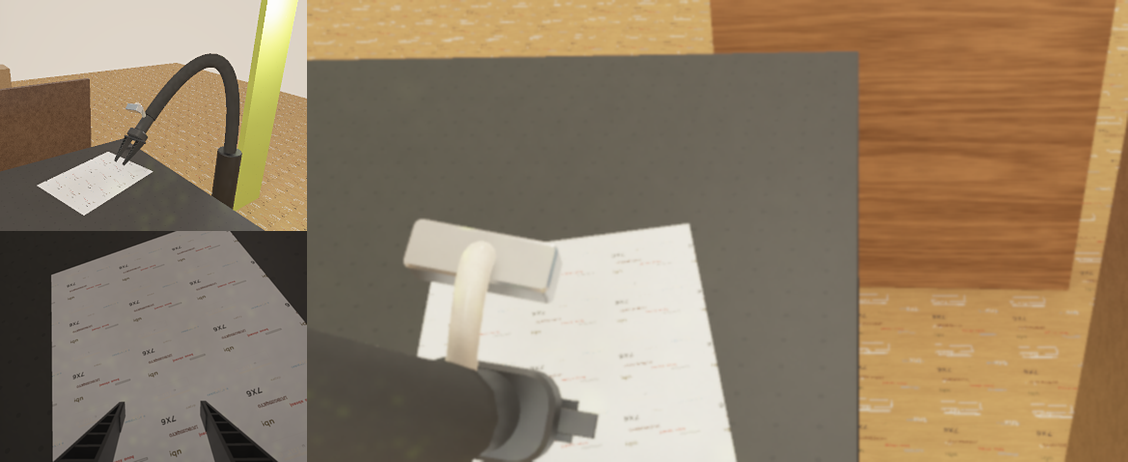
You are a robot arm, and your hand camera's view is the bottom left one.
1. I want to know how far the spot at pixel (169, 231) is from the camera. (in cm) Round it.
33
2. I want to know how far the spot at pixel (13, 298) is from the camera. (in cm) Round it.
32
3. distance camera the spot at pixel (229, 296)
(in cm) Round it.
25
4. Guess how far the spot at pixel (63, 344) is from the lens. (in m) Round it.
0.26
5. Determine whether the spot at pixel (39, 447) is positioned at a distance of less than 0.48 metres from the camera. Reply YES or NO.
YES.
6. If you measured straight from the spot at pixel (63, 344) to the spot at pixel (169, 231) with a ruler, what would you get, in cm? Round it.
19
